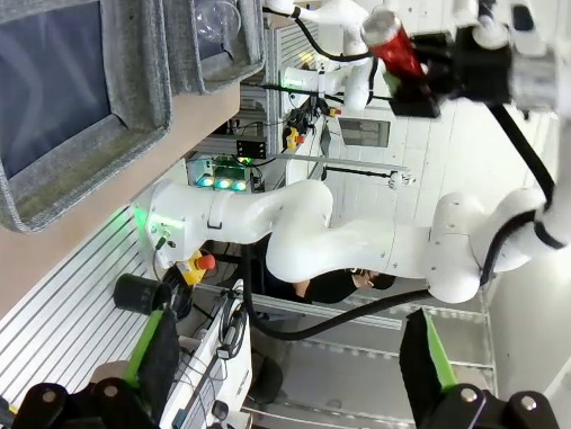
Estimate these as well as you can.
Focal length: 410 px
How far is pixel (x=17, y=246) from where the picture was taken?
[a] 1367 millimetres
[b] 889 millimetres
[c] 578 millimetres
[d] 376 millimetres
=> d
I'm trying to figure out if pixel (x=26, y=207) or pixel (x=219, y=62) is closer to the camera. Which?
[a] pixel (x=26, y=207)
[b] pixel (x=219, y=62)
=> a
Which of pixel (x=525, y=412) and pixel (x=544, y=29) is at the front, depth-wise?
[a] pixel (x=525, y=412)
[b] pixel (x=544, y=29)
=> a
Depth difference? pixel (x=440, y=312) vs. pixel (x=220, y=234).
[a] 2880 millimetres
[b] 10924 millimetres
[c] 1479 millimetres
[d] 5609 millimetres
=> a
